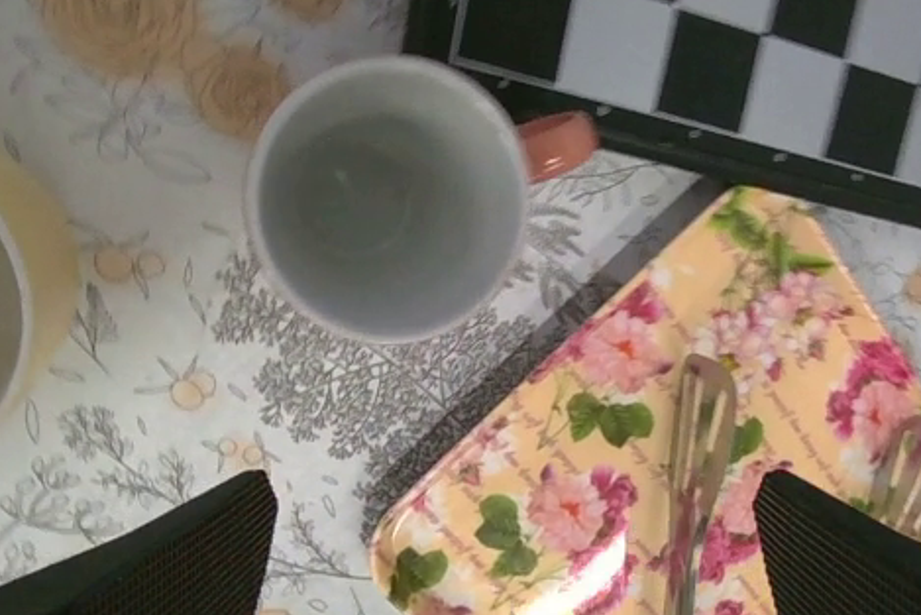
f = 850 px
[request] Is it more than 130 mm in a straight line from the gripper's fingertips to the floral tray at [517, 549]?
[reply] Yep.
[request] What should the robot do to move the handle at [558, 138] to where the floral tray at [517, 549] is? Give the distances along the camera's left/right, up/down and forward/back. (Unit: millimeters)
[reply] Left by 13 mm, down by 132 mm and forward by 99 mm.
